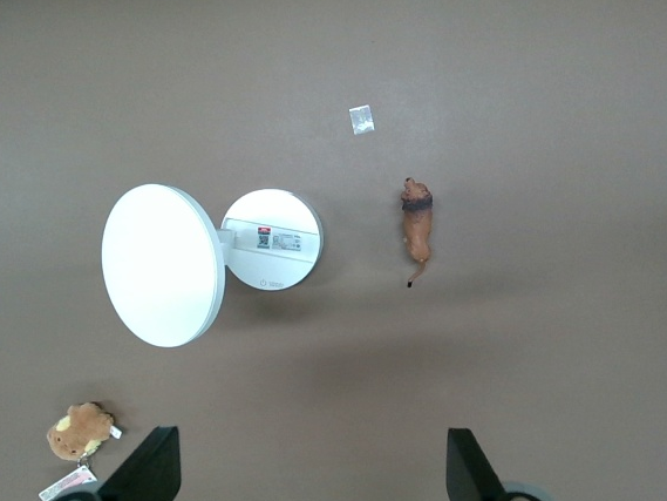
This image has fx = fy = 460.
What's the camera depth reading for the spot at x=81, y=214, in inches? Just the number.

22.8

Give the depth of the spot at x=356, y=251 relative to the camera. Answer in inches. Just the number.

21.8

which is nearer, the spot at x=77, y=244 or the spot at x=114, y=211

spot at x=114, y=211

Compute the depth of the spot at x=567, y=311 in camera coordinates. Answer in inches. Just the number.

21.2

Camera distance of the spot at x=372, y=410, in inches? Just the number.

22.7

distance from camera to the spot at x=546, y=136, in inches? Just the number.

20.4

Judging from the image, how far is the spot at x=546, y=136 from the spot at x=114, y=211, in inches? Just the number.

18.0

